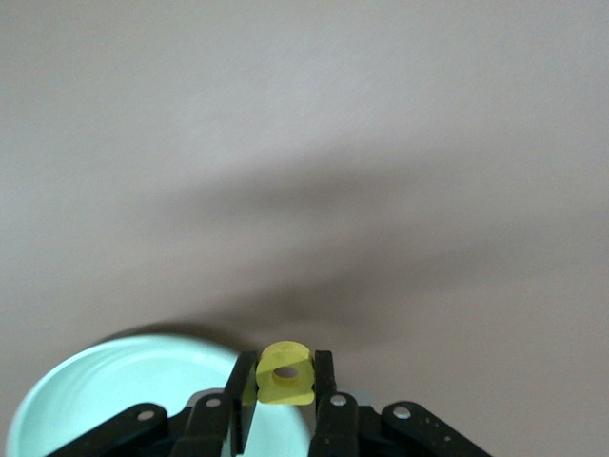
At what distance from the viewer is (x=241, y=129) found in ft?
0.721

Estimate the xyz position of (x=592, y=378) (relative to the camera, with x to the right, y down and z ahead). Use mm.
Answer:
(203, 104, 260)

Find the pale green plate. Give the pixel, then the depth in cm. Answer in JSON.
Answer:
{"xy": [115, 396], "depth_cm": 25.3}

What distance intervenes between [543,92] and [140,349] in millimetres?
293

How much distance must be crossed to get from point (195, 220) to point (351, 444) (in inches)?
6.86

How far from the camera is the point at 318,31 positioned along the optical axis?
0.208 meters

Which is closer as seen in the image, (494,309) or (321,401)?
(321,401)

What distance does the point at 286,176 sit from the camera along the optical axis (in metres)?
0.226

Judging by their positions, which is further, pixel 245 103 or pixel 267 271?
pixel 267 271

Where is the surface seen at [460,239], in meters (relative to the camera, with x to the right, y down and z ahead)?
(0.098, 0.004, 0.236)

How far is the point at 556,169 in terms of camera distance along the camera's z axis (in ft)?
0.744

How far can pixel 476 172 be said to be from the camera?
0.744 ft

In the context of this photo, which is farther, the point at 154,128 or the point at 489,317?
the point at 489,317

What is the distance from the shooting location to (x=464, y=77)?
0.214 m

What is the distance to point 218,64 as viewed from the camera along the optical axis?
0.211 metres

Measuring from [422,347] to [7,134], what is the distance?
0.296 m

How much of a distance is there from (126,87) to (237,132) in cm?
6.9

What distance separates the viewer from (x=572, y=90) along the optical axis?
21.6 centimetres
